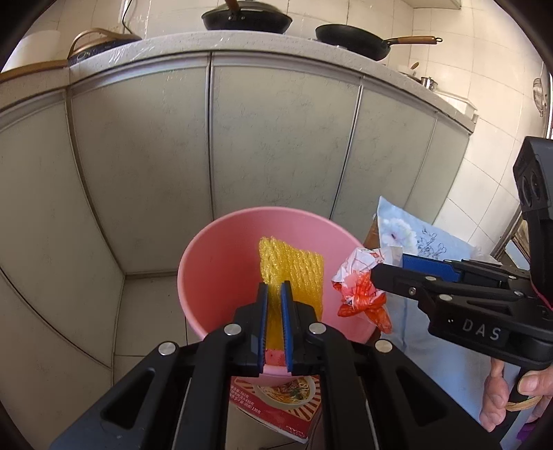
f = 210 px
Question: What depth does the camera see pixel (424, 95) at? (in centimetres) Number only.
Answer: 46.5

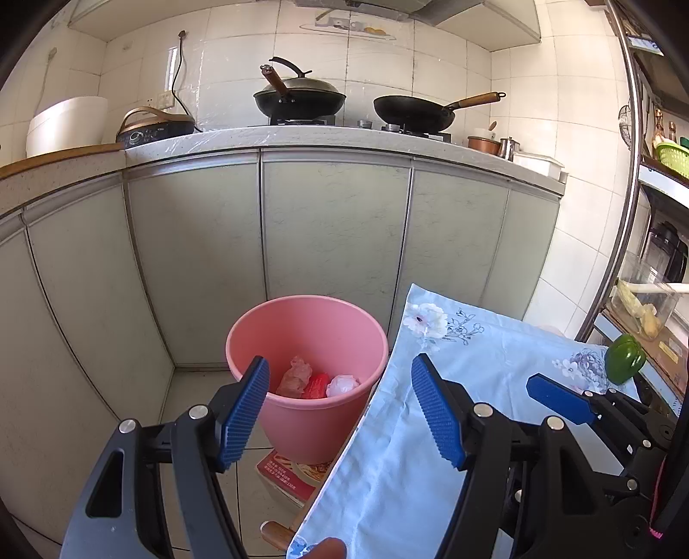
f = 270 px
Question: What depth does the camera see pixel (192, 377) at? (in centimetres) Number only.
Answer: 79.7

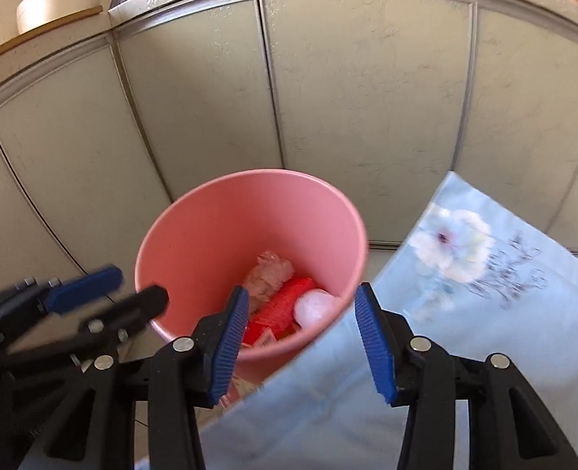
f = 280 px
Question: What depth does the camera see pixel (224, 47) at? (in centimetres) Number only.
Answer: 45.4

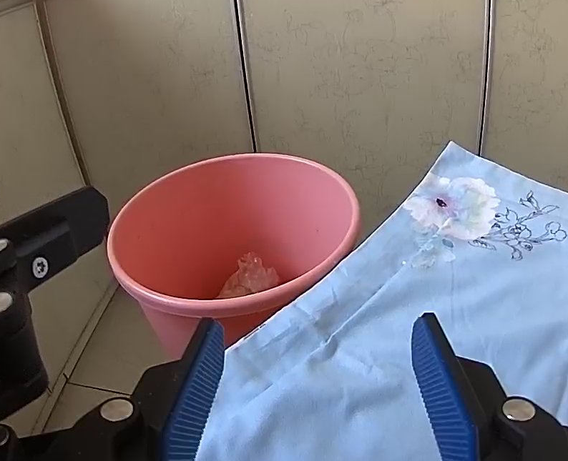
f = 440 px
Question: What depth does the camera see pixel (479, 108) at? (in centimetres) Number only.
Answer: 65.8

